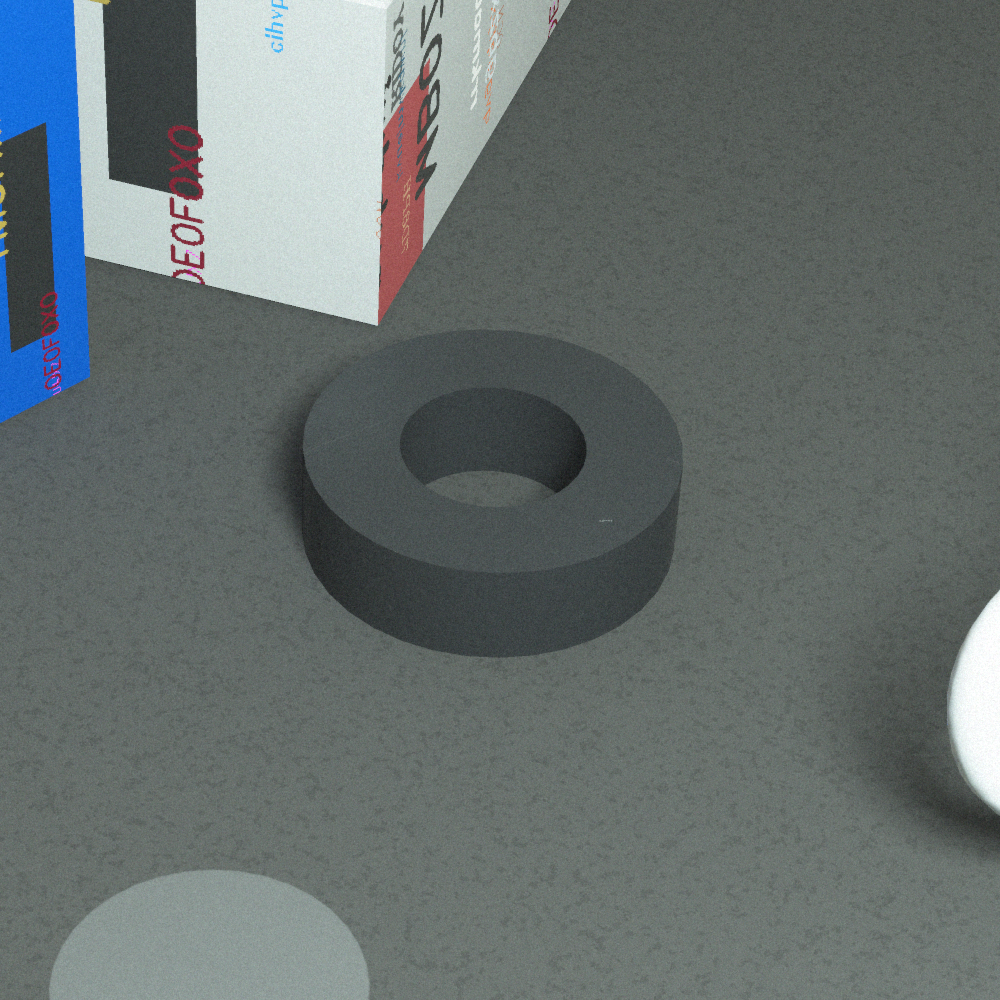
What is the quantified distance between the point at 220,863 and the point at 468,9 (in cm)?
19.1

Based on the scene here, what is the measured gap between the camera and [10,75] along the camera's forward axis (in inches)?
21.73

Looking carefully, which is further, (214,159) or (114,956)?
(214,159)

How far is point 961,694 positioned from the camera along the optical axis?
48.0cm

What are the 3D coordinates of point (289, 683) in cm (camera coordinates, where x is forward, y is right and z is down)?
(54.8, -3.5, 3.0)

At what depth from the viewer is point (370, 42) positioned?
22.89 inches

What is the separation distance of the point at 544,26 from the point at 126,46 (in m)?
0.122

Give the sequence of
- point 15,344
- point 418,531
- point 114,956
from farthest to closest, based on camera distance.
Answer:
point 15,344 > point 418,531 > point 114,956

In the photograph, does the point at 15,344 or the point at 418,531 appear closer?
the point at 418,531

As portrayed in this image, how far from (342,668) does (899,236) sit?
0.543 ft

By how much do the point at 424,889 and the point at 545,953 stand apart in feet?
0.073

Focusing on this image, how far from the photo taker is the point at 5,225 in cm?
56.9

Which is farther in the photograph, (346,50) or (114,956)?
(346,50)

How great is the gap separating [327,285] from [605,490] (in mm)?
86

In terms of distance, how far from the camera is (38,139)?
0.564 metres

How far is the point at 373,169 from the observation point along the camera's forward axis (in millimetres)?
599

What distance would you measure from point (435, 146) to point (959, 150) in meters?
0.115

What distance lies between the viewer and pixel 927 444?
0.603 m

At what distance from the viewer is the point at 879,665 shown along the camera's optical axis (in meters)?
0.558

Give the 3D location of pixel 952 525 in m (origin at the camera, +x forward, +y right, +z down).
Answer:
(0.586, 0.080, 0.004)

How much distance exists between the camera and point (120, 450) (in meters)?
0.591

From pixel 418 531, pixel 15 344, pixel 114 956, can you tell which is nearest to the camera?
pixel 114 956

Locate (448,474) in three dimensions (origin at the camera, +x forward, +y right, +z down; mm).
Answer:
(590, -9, -5)
